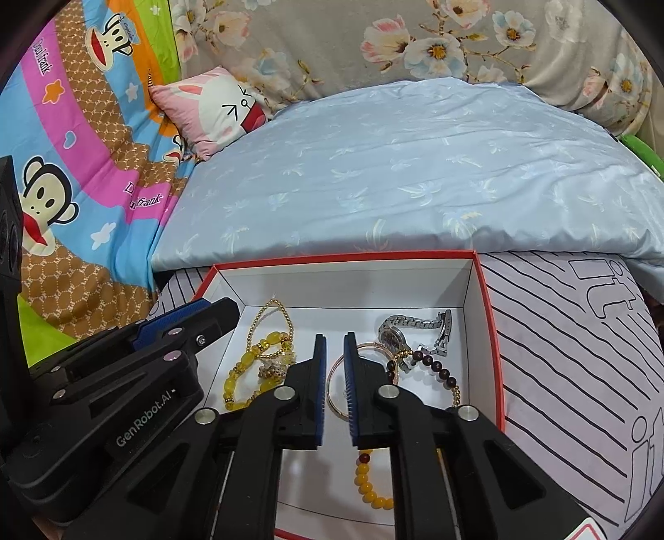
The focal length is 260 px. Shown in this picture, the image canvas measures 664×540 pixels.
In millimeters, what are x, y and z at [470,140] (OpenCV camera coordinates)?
(235, -239, 350)

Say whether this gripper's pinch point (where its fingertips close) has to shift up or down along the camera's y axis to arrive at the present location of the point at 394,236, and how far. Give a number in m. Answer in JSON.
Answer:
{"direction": "up", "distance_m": 0.077}

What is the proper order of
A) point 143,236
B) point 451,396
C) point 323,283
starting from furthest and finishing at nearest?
point 143,236 → point 323,283 → point 451,396

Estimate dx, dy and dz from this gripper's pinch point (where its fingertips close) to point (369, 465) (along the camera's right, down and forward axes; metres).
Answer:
(0.023, 0.088, 0.010)

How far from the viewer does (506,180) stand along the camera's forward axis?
0.253m

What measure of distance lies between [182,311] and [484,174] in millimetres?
348

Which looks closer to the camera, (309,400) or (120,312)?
(309,400)

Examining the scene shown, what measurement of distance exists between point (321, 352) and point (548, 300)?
21.4 centimetres

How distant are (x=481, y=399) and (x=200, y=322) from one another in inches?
6.36

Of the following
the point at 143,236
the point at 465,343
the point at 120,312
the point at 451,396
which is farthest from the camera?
the point at 143,236

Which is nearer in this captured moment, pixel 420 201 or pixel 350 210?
pixel 420 201

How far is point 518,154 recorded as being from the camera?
11.59 inches

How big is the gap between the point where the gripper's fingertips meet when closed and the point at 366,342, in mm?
84

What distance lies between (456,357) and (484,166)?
26.4 cm

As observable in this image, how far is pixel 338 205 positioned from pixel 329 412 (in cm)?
21.9

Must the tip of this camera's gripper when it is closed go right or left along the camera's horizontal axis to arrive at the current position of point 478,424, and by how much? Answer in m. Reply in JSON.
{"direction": "right", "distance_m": 0.042}

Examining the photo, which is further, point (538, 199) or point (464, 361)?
point (538, 199)

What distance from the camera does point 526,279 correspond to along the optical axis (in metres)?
0.196

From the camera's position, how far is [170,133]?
59.1 cm

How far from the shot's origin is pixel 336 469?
14.3 cm

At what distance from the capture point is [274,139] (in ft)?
1.892

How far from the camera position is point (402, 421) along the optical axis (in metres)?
0.063

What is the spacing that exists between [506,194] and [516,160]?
122 millimetres

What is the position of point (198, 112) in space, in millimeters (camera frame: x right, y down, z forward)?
(-423, -521, 596)

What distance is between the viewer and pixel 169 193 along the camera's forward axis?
1.533 feet

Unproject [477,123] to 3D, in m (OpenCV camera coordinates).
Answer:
(0.304, -0.329, 0.407)

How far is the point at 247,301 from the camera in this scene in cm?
26.3
